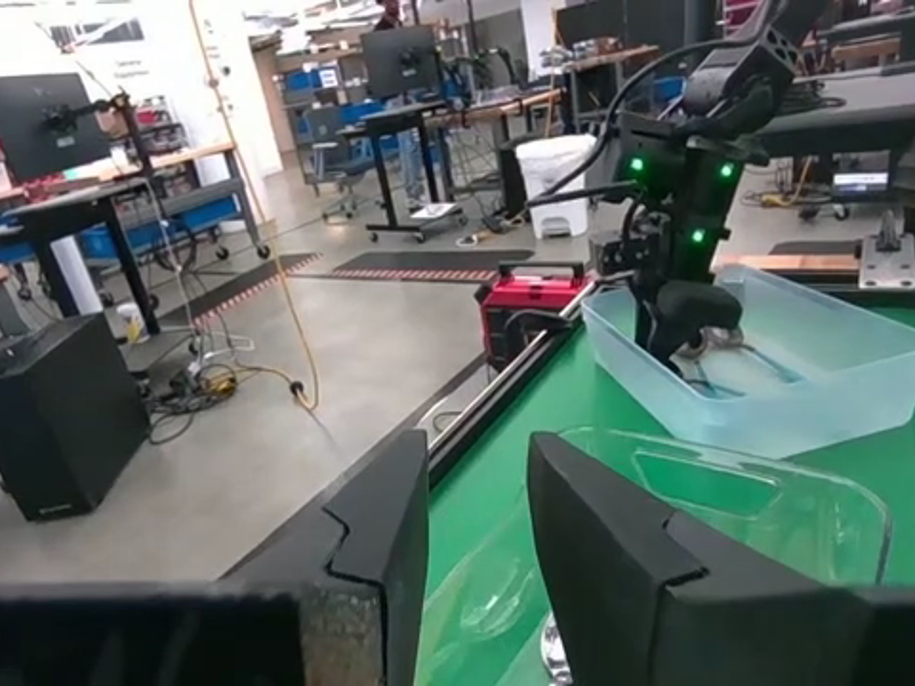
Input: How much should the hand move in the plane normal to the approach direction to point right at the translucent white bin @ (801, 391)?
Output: It's 10.3 inches right and 4.9 inches down.
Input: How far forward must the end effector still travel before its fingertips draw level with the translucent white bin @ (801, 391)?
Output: Roughly 12.2 inches.
